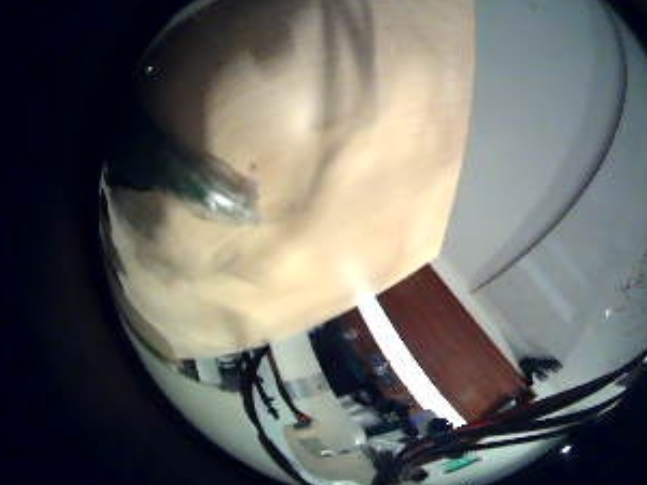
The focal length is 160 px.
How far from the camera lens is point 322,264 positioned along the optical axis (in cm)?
13.3

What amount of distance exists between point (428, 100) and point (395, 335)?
1.52 m

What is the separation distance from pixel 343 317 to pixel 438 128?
1.68 metres

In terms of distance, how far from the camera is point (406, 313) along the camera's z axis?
1307mm

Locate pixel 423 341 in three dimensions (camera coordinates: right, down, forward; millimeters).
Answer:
(741, 900, 1118)

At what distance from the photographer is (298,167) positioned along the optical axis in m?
0.07

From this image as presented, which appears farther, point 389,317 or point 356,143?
point 389,317

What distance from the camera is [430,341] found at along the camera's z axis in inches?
42.86

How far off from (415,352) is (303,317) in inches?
56.51

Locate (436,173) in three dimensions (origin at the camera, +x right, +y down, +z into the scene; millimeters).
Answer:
(77, -47, 86)

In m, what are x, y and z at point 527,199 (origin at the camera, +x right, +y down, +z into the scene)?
(0.663, -0.107, 0.234)

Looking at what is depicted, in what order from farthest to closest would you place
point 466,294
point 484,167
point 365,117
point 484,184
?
point 466,294
point 484,184
point 484,167
point 365,117

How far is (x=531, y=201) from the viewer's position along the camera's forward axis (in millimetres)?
219

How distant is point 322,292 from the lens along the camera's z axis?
173mm

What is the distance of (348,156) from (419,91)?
0.05 metres

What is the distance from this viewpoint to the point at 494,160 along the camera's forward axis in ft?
0.97

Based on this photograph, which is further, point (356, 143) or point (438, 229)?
point (438, 229)

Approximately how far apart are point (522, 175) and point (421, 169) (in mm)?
589

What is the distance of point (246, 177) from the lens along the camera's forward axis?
0.07 metres

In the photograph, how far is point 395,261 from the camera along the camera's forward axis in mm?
178

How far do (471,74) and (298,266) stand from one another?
17.0 centimetres

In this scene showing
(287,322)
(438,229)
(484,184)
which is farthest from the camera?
(484,184)

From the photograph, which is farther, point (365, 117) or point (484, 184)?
point (484, 184)
